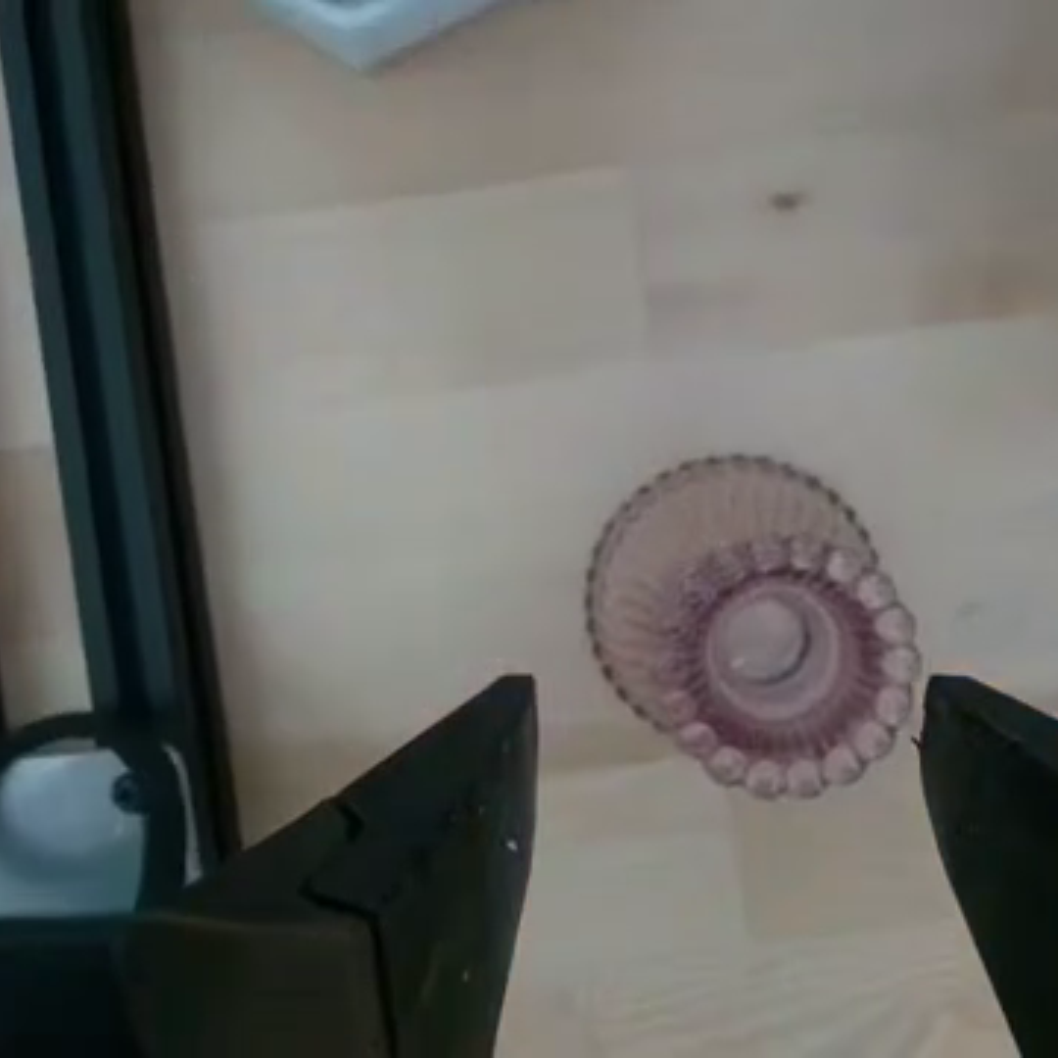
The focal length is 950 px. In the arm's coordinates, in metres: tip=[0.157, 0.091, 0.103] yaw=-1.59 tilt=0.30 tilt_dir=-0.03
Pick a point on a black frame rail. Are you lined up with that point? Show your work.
Black frame rail: at (69, 60)
Spot straight below the gripper: (702, 660)
Offset right in the picture ≈ -0.136 m
Offset up in the picture ≈ 0.122 m
Picture right, in the arm's axes = (cos(yaw), sin(yaw)) = (cos(-1.59), sin(-1.59)) = (-0.019, -1.000)
Picture up, in the arm's axes = (-sin(yaw), cos(yaw)) = (1.000, -0.019)
Move = offset right * picture right + offset up * picture up = -0.136 * (-0.019, -1.000) + 0.122 * (1.000, -0.019) = (0.125, 0.134) m
Target = tip + move = (0.157, 0.091) + (0.125, 0.134) = (0.282, 0.225) m
Length of the move = sqrt(0.125^2 + 0.134^2) = 0.183 m
Lined up (within 0.02 m)? 0.183 >= 0.02, so no
